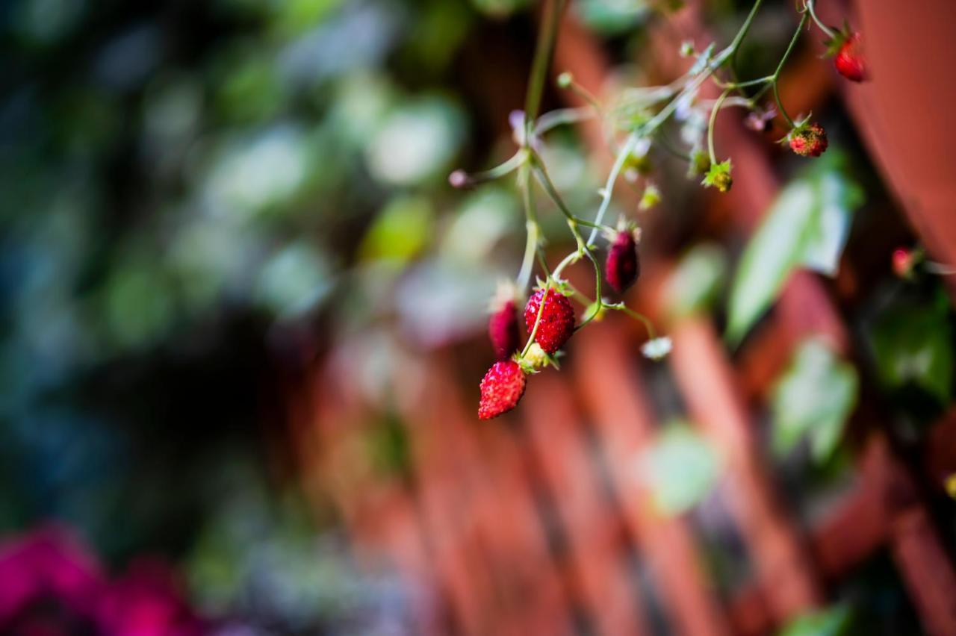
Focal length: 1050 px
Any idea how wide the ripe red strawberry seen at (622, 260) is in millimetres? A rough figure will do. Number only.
7
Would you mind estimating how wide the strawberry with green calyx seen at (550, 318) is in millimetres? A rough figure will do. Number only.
10
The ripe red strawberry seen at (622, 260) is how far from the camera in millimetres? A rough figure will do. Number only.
220
